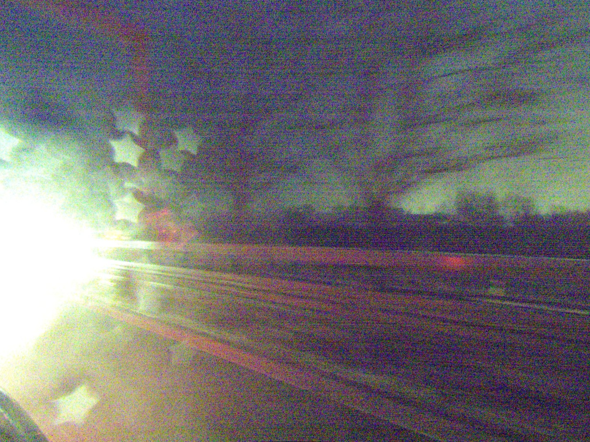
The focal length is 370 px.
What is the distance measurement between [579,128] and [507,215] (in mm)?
5614

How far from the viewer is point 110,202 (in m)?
22.7

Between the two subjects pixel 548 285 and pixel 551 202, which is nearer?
pixel 548 285

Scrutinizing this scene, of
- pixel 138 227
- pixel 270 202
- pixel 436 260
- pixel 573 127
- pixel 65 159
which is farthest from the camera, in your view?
pixel 65 159

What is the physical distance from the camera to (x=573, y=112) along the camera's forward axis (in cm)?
665

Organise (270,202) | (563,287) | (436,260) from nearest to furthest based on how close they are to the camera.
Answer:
(270,202), (563,287), (436,260)

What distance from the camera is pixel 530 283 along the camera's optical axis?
312 centimetres

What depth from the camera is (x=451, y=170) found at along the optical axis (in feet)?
31.8

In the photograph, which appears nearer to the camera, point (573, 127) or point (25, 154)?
point (573, 127)

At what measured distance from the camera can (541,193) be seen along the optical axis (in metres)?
11.2

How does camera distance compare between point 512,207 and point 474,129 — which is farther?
point 512,207

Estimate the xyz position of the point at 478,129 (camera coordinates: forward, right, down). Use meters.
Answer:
(7.43, 3.72, -1.80)

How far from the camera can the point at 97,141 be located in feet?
70.1

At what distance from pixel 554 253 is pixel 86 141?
86.4 feet

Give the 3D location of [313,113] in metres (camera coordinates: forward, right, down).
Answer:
(1.57, 0.08, -0.45)

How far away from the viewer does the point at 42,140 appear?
21157mm

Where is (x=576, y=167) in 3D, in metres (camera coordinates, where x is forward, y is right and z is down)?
(10.25, 7.89, -1.47)

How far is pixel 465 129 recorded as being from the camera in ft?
23.9

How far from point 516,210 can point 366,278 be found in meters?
6.06

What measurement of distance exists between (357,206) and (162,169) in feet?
23.8

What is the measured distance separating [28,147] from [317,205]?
17.9 metres

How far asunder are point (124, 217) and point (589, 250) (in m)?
10.2

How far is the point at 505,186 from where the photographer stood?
12.1m
